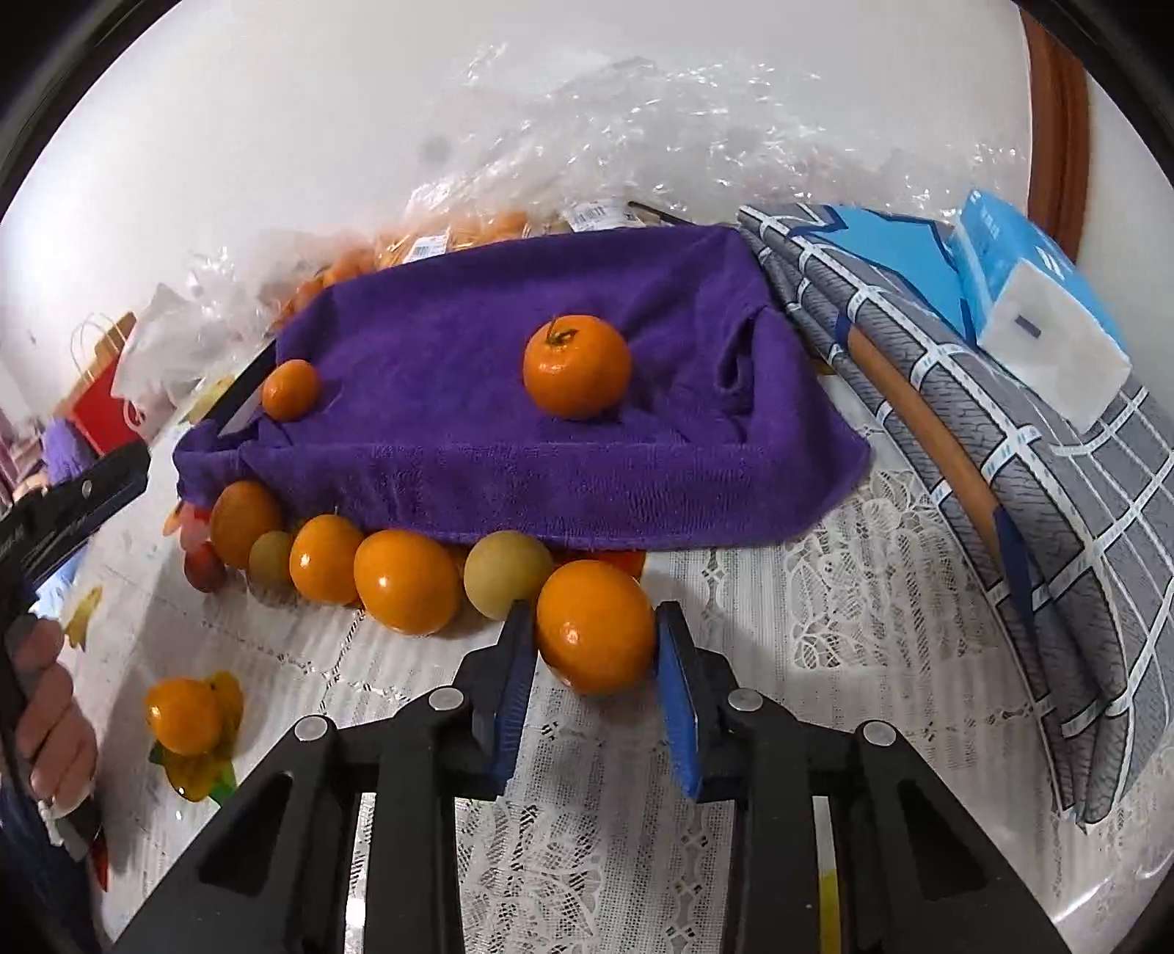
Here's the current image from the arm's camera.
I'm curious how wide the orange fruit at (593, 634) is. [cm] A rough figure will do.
Something like 3 cm.
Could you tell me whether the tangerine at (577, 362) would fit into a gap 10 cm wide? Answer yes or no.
yes
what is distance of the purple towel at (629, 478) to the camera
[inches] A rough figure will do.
5 in or so.
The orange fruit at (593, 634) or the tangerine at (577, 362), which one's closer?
The orange fruit, by the look of it.
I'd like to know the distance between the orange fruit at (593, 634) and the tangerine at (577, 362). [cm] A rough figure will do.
Around 10 cm.
